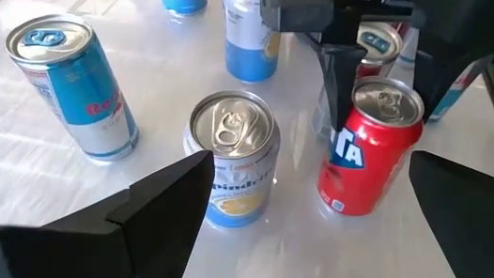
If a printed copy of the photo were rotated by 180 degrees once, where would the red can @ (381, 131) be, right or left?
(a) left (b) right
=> (a)
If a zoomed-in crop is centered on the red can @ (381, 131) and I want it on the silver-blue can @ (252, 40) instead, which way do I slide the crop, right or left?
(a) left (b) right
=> (a)
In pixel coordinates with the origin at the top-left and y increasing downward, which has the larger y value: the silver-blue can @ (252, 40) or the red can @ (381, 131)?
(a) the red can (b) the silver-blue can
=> (a)
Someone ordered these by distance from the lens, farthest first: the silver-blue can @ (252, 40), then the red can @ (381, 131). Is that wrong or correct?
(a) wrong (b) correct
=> (b)
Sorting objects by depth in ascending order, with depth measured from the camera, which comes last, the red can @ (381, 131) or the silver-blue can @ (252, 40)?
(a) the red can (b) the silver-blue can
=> (b)
